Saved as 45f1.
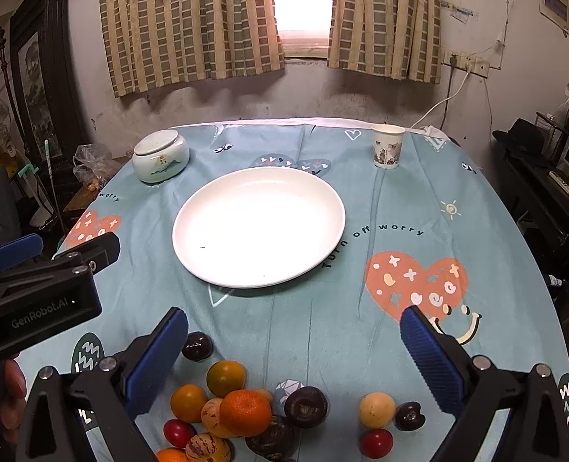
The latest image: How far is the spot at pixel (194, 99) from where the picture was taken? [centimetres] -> Maybe 108.7cm.
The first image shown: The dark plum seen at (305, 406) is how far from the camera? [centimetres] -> It's roughly 19.8cm from the lens.
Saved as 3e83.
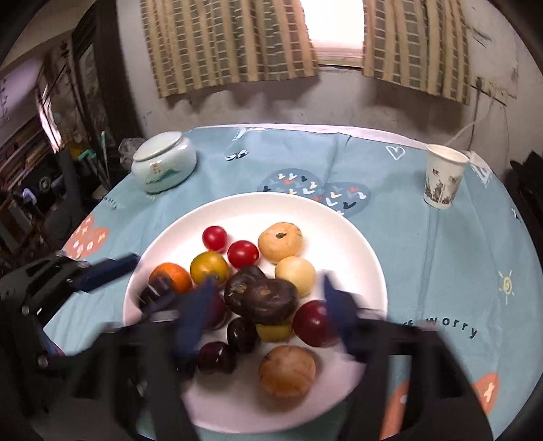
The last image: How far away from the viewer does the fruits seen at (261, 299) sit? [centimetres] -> Maybe 14.4cm.
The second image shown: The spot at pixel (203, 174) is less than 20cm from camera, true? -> No
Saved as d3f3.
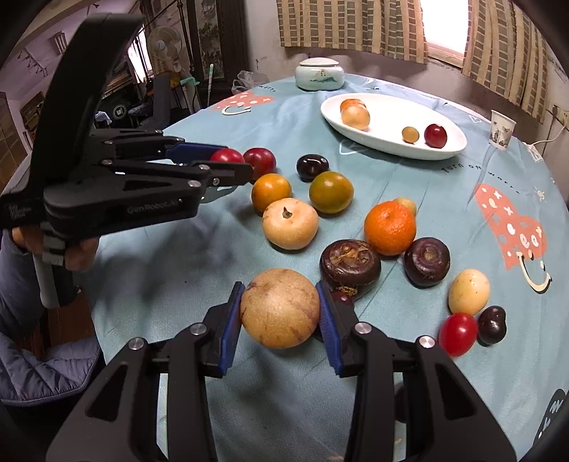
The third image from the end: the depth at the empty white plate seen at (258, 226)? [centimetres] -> It's about 39.2cm away.
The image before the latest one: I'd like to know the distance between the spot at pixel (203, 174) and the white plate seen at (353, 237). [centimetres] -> Estimated: 28.7cm.
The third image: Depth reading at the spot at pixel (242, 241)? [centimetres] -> I'd say 18.9cm.
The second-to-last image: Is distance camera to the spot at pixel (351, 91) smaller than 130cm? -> Yes
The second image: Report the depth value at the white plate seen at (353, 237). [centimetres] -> About 19.3cm from the camera.
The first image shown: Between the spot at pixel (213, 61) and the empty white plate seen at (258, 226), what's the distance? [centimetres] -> Roughly 82.6cm.
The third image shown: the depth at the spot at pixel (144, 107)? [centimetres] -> Close to 247.3cm.
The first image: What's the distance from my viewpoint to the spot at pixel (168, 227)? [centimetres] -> The spot at pixel (168, 227) sits about 40.4cm away.
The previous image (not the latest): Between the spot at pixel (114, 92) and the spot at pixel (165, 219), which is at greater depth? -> The spot at pixel (114, 92) sits farther back.
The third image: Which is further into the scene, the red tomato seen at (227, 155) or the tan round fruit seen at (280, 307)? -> That would be the red tomato.
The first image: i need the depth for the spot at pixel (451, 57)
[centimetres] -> 75.6cm, roughly.
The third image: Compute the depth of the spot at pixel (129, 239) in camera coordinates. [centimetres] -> It's 20.2cm away.
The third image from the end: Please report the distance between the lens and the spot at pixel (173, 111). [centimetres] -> Roughly 113.2cm.
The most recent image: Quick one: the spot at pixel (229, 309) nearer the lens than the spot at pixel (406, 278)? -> Yes
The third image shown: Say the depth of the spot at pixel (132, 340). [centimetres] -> It's roughly 6.1cm from the lens.
